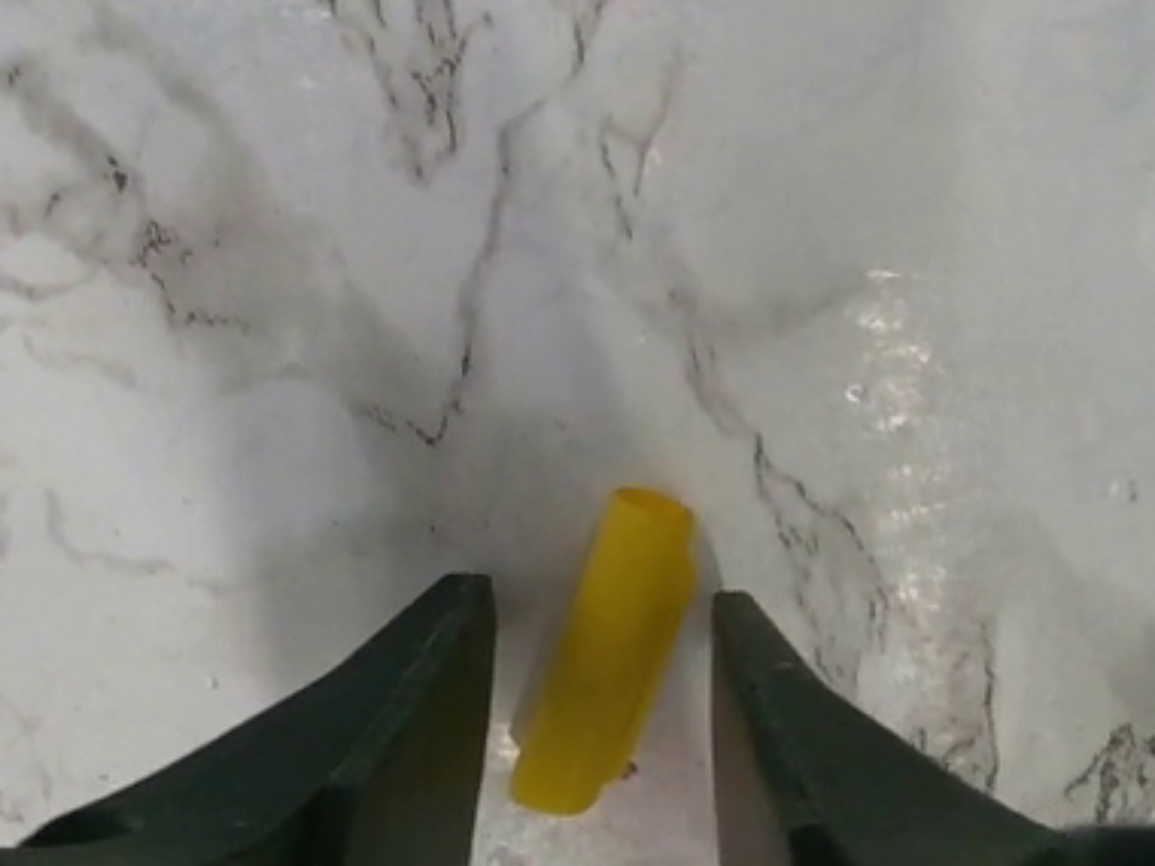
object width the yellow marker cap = 1.4 cm.
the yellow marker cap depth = 14.9 cm.
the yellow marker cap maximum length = 4.5 cm.
